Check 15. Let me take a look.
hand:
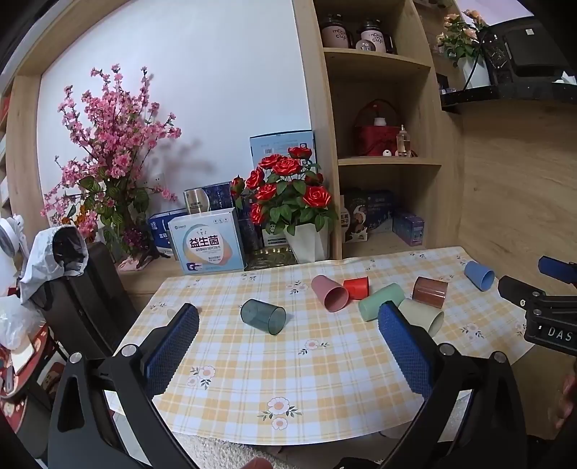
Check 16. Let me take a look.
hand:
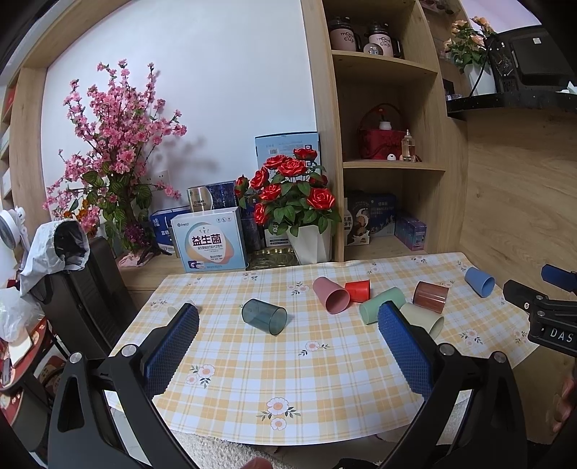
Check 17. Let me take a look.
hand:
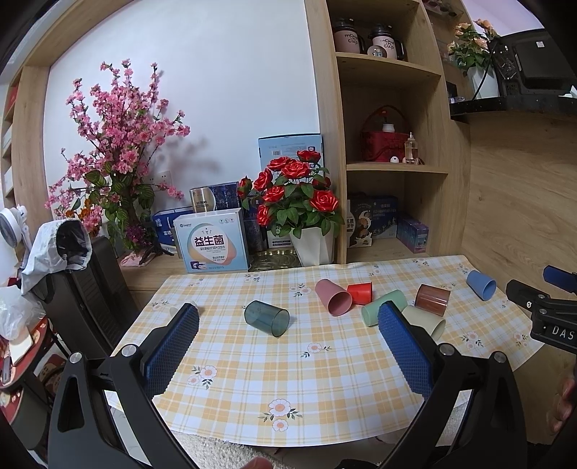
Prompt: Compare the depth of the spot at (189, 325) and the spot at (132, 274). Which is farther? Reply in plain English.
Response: The spot at (132, 274) is further.

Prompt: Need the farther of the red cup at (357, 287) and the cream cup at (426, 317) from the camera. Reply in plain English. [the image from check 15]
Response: Farther: the red cup

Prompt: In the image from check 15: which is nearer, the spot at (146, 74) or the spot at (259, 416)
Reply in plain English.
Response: The spot at (259, 416), I think.

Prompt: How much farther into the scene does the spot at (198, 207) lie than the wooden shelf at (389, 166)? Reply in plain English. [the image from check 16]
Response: It's 256 millimetres deeper.

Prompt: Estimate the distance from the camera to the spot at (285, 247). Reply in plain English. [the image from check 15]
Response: Roughly 1005 millimetres from the viewpoint.

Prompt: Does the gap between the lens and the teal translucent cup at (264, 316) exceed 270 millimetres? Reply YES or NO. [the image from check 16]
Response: YES

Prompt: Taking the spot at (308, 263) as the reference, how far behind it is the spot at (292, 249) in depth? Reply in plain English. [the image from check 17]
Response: by 206 millimetres

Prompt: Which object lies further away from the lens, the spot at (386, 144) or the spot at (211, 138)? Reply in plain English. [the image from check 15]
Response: It would be the spot at (211, 138).

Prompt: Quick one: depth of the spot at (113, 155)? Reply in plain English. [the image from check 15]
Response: 699 millimetres from the camera.

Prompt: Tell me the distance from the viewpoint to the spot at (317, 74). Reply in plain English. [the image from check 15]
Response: 578 millimetres, roughly.

